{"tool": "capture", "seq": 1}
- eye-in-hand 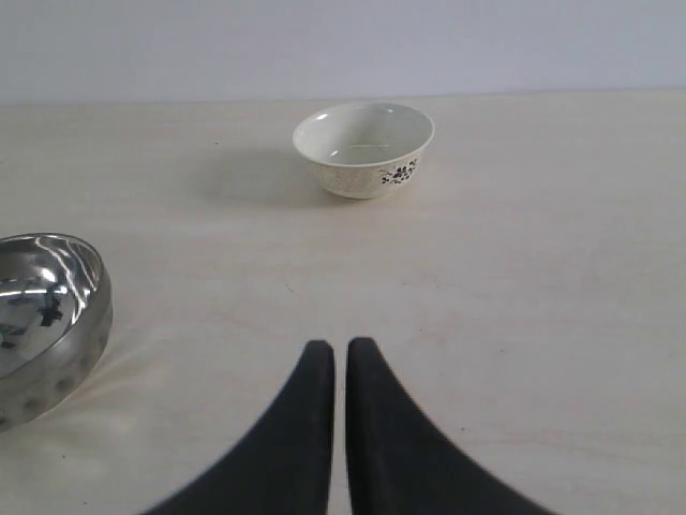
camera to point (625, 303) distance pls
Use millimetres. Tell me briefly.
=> Estimated at 355 millimeters.
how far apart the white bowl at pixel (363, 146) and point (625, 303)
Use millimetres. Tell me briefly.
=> Somewhere around 274 millimeters.
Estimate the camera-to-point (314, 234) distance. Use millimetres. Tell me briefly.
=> Somewhere near 448 millimeters.
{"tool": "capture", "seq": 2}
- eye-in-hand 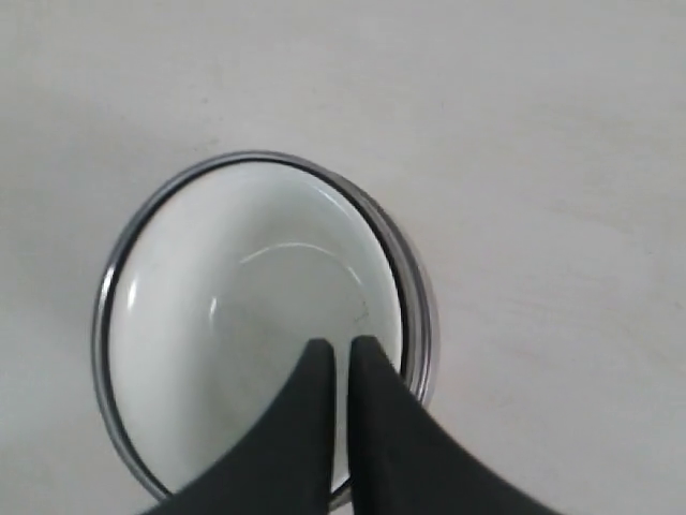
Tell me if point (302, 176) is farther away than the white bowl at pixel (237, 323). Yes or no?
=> No.
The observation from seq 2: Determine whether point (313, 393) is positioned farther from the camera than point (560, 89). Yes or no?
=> No.
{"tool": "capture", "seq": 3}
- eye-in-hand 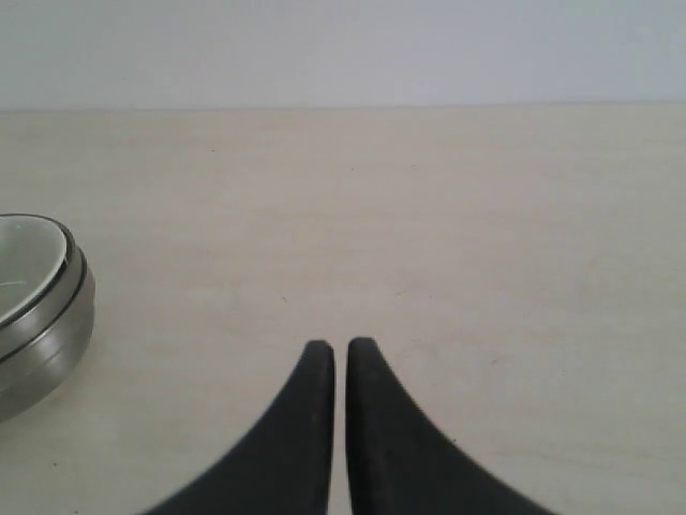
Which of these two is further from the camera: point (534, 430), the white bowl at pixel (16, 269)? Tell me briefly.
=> The white bowl at pixel (16, 269) is the farther one.
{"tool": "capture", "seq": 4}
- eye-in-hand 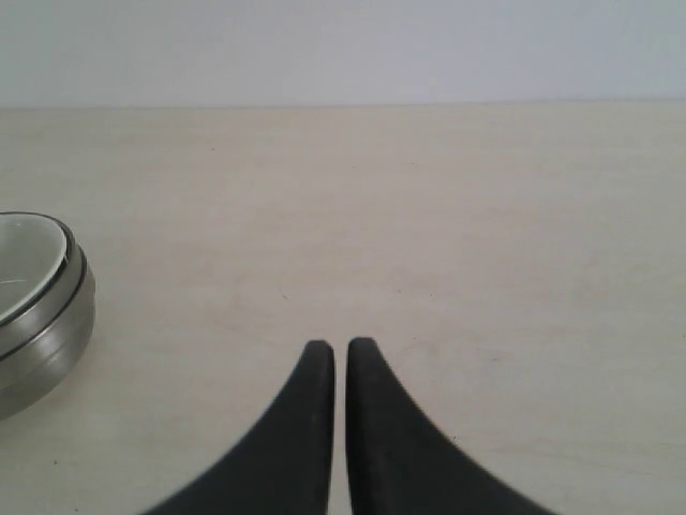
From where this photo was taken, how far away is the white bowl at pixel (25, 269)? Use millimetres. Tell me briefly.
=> Looks like 358 millimeters.
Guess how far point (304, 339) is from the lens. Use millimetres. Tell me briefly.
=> Maybe 359 millimeters.
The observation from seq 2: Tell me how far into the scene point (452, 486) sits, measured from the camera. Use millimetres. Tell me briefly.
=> It's roughly 65 millimeters from the lens.
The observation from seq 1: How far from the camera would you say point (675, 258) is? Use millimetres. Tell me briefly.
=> About 385 millimeters.
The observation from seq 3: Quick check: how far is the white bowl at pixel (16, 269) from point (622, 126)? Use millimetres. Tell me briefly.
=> Around 591 millimeters.
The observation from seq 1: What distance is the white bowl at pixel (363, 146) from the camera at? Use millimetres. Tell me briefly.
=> 526 millimeters.
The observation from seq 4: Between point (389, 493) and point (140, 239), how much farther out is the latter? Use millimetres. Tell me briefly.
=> The gap is 407 millimeters.
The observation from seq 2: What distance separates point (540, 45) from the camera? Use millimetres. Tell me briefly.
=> I'd say 261 millimeters.
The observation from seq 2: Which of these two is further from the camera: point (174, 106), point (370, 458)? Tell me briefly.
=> Point (174, 106), I'd say.
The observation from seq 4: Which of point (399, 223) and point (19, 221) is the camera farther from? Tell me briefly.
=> Point (399, 223), I'd say.
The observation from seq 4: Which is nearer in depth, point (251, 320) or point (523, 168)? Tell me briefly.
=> Point (251, 320) is the nearer one.
